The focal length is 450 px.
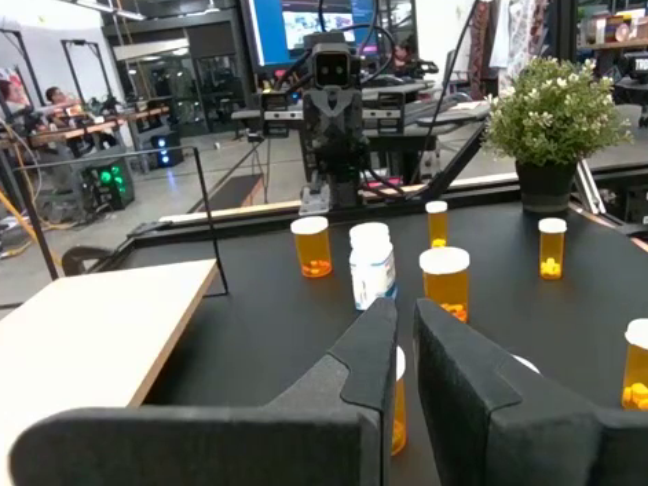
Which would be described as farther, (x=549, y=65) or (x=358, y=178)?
(x=358, y=178)

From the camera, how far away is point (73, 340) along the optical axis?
412 millimetres

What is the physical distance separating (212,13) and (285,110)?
463.5 cm

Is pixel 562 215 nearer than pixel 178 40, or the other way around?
pixel 562 215

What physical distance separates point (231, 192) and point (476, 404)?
395.7 cm

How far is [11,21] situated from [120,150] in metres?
1.46

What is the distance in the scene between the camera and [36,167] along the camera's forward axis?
4.25 metres

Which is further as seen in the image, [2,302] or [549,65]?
[2,302]

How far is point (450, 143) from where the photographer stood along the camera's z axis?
1.23 meters

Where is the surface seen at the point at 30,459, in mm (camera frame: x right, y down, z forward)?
(-24, 18, 39)

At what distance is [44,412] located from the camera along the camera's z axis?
318 mm

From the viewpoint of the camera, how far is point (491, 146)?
635 mm

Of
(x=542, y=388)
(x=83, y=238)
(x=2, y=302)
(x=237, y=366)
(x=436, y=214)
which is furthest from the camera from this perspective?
(x=83, y=238)

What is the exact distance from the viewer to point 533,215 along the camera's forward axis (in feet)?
2.13

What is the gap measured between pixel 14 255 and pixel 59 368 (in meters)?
4.17

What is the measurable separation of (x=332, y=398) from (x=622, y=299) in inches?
17.92

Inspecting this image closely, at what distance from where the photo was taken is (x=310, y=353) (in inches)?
16.28

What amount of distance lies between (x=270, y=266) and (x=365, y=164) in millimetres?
250

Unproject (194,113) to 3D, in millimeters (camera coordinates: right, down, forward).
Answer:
(-1361, -1373, 4856)

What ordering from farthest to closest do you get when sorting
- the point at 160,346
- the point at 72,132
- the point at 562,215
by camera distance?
the point at 72,132 > the point at 562,215 > the point at 160,346

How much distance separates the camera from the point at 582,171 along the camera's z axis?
642mm

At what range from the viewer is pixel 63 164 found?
4439 mm

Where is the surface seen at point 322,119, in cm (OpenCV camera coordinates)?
(-0.1, -14.6, 52.9)
